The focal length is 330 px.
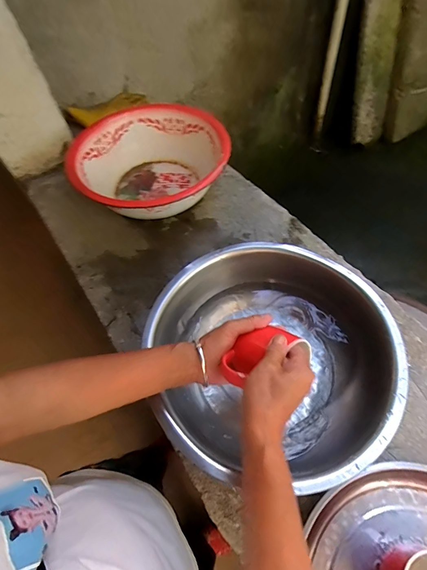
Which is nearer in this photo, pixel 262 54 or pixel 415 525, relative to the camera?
pixel 415 525

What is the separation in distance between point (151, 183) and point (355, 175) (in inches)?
63.54

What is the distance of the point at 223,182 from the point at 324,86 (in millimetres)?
1353

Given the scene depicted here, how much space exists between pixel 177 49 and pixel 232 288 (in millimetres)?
1008

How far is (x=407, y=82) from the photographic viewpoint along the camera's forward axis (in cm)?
185.7

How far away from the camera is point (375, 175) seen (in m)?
2.001

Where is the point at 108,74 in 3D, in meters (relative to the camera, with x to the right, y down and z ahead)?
(-0.348, -0.696, 1.076)

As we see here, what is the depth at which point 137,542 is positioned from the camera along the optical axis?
304 mm

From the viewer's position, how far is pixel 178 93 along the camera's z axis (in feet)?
4.130

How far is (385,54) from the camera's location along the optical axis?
1710 millimetres

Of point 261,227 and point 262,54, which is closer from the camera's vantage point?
point 261,227

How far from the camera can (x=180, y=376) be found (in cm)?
39.8

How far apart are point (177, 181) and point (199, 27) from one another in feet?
2.294

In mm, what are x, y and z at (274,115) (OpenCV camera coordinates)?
(308, -864, 1659)

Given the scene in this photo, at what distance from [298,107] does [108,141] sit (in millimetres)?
1286

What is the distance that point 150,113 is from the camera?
2.876ft

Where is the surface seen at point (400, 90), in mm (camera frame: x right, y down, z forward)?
(1078, -1120, 1876)

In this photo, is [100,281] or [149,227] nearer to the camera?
[100,281]

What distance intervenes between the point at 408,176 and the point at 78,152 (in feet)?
6.526

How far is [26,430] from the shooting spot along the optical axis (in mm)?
342

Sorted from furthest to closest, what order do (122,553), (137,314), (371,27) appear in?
(371,27)
(137,314)
(122,553)

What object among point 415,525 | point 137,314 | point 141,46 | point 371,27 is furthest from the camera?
point 371,27

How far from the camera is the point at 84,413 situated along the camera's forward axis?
1.191ft
